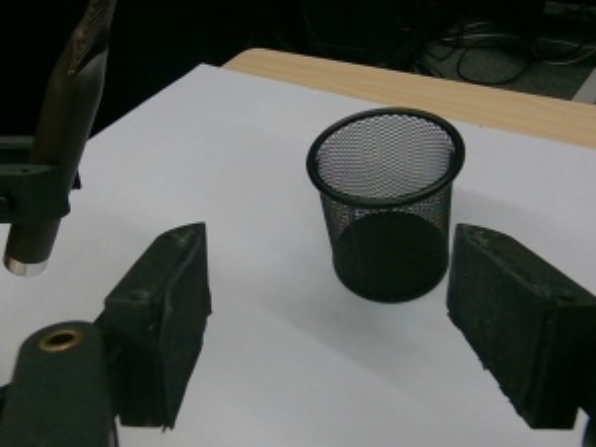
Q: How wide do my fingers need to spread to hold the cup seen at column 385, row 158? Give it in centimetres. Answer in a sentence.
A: The real-world width of the cup seen at column 385, row 158 is close to 7.5 cm.
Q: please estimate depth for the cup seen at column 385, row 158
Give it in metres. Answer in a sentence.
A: The range from the camera to the cup seen at column 385, row 158 is 0.296 m.
